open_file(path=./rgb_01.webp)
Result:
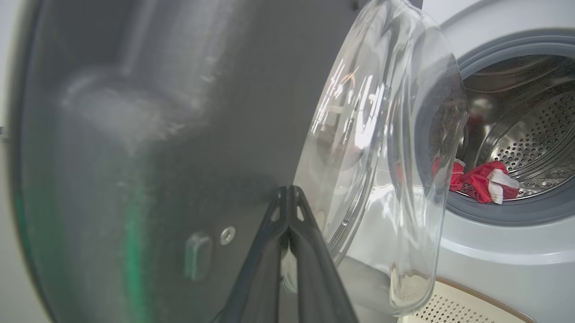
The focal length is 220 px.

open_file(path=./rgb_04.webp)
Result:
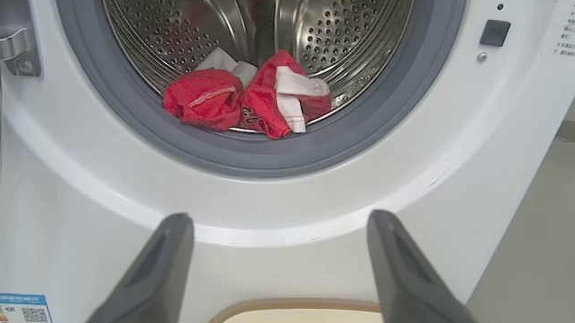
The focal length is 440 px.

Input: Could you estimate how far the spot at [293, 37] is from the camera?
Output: 0.720 m.
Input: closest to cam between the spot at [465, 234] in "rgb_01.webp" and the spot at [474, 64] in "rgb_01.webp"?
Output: The spot at [474, 64] in "rgb_01.webp".
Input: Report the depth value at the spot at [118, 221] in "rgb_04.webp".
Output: 0.446 m.
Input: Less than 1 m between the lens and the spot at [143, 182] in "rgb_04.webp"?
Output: Yes.
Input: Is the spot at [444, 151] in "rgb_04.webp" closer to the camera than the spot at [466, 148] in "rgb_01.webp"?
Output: Yes.
